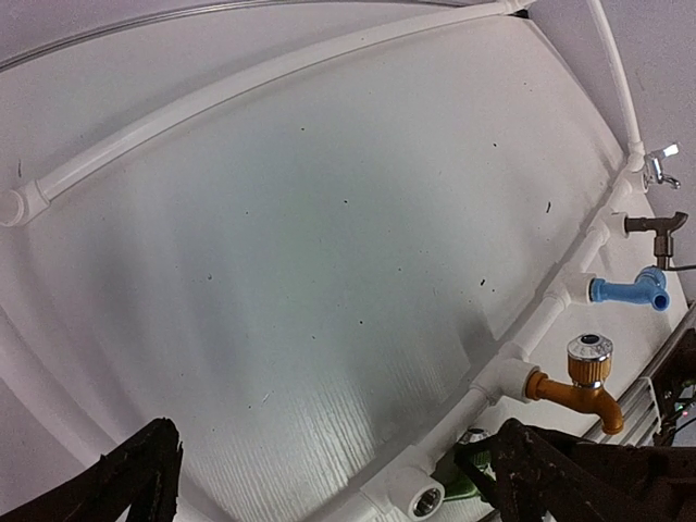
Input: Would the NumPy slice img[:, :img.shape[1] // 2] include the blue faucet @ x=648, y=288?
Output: no
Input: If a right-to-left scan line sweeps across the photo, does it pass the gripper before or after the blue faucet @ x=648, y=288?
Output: after
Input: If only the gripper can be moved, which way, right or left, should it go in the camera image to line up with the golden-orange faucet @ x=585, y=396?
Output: right
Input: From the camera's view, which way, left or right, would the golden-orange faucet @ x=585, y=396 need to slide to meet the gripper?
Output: left
